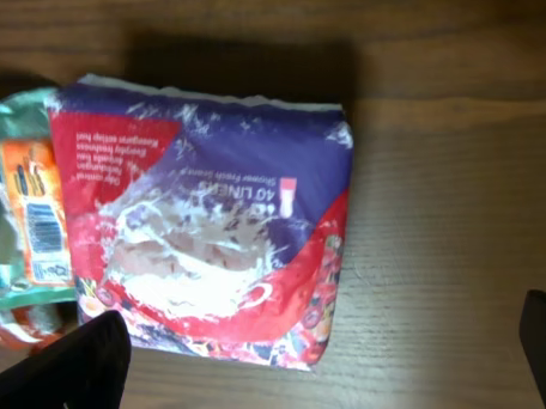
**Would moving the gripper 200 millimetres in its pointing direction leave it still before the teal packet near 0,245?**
No

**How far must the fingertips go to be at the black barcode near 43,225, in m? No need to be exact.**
0.16

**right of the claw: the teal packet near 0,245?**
No

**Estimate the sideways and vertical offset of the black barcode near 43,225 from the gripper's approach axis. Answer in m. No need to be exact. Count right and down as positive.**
(-0.13, 0.02)

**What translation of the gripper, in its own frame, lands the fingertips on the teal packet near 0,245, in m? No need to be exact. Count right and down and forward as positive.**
(-0.17, 0.04, 0.10)

